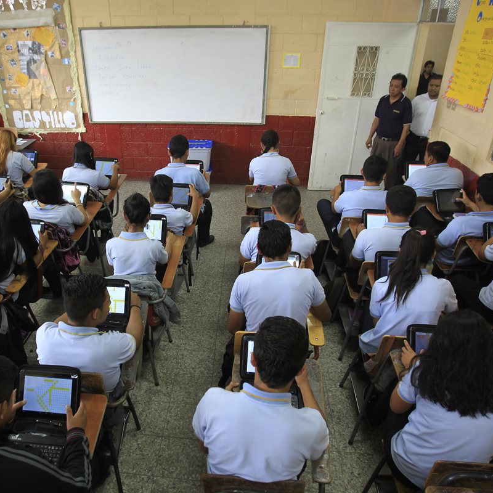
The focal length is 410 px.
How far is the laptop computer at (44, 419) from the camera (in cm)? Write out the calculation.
Edge pixels: (51, 365), (51, 462)
Physical size ≈ 38.6 cm
Size in pixels = 462 − 365 = 97 px
Distance = focal length × physical size / size in pixels = 410 × 38.6 / 97 = 163.2 cm
